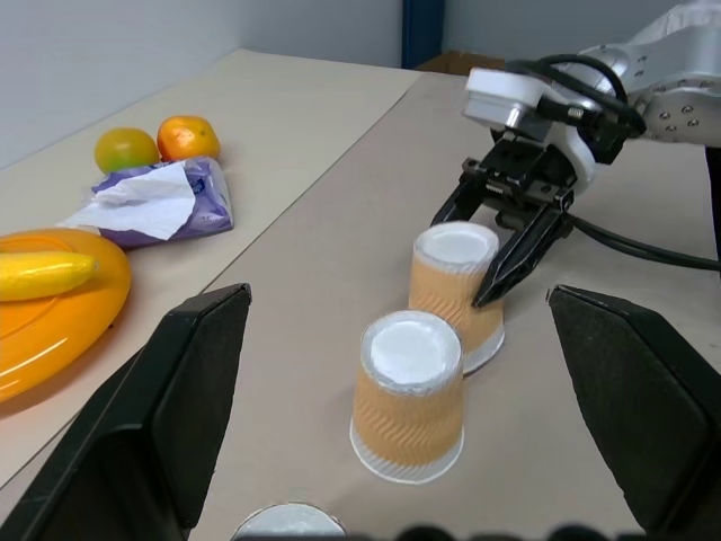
Find the gripped cup and give the pixel. [451, 282]
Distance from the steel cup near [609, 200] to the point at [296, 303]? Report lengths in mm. not in frame
